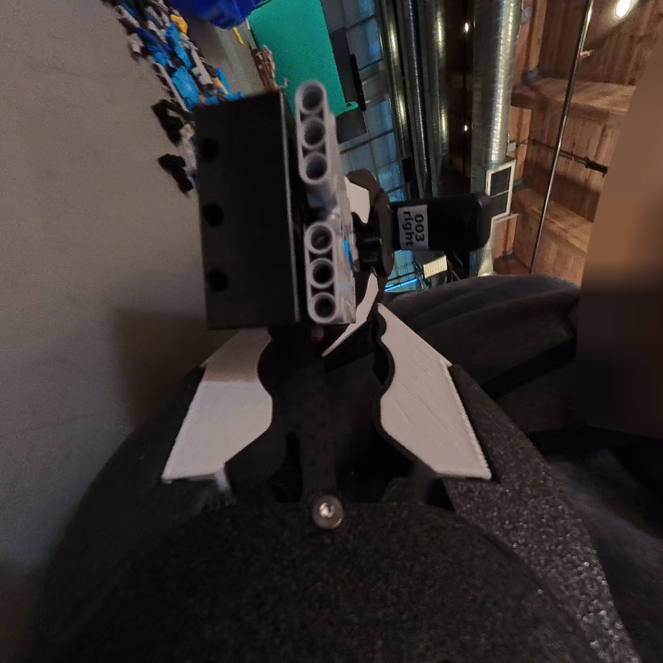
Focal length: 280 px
Input: Which one is closer up, the spot at (215, 58) or the spot at (123, 276)?
Output: the spot at (123, 276)
Input: Depth comparison between the spot at (60, 2) and the spot at (288, 29): which is farther?
Output: the spot at (288, 29)
Input: Order the spot at (416, 212) and the spot at (40, 151) by distance to the camera: which is closest?
Output: the spot at (40, 151)
Input: What's the straight distance from the spot at (60, 2) over to the spot at (416, 212)?
Output: approximately 25.3 centimeters
Input: Give me the range from the camera to the spot at (131, 280).
Output: approximately 13.7 centimeters
Input: how far is the spot at (215, 58) from the spot at (40, 151) in real life
Output: approximately 45.0 centimeters
Input: Judging from the image, how far is the spot at (288, 29) from the spot at (131, 280)?
Output: approximately 135.5 centimeters
